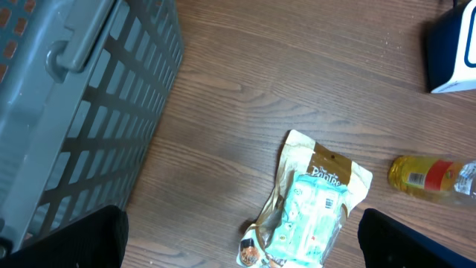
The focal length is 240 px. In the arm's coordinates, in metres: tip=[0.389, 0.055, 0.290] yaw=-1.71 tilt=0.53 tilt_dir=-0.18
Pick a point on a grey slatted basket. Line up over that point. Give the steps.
Grey slatted basket: at (74, 88)
Spot straight below the gripper: (232, 168)
Error right in the image ≈ -0.094 m
Error up in the image ≈ 0.061 m
Image right, in the arm's axes = (cos(yaw), sin(yaw)) = (cos(-1.71), sin(-1.71)) = (-0.139, -0.990)
Image up, in the arm's axes = (-sin(yaw), cos(yaw)) = (0.990, -0.139)
Move = error right × image right + error up × image up = -0.094 × (-0.139, -0.990) + 0.061 × (0.990, -0.139) = (0.073, 0.085) m
New position = tip + move = (0.389, 0.055) + (0.073, 0.085) = (0.462, 0.140) m
Distance to move = √(0.073² + 0.085²) = 0.112 m
Lined up before moving (within 0.02 m)? 0.112 ≥ 0.02, so no
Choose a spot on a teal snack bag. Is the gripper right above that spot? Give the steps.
Teal snack bag: at (312, 208)
Spot straight below the gripper: (232, 168)
Error right in the image ≈ 0.113 m
Error up in the image ≈ -0.051 m
Image right, in the arm's axes = (cos(yaw), sin(yaw)) = (cos(-1.71), sin(-1.71)) = (-0.139, -0.990)
Image up, in the arm's axes = (-sin(yaw), cos(yaw)) = (0.990, -0.139)
Move = error right × image right + error up × image up = 0.113 × (-0.139, -0.990) + (-0.051) × (0.990, -0.139) = (-0.066, -0.105) m
New position = tip + move = (0.389, 0.055) + (-0.066, -0.105) = (0.323, -0.050) m
Distance to move = √((-0.066)² + (-0.105)²) = 0.124 m
Lined up (within 0.02 m)? 0.124 ≥ 0.02, so no
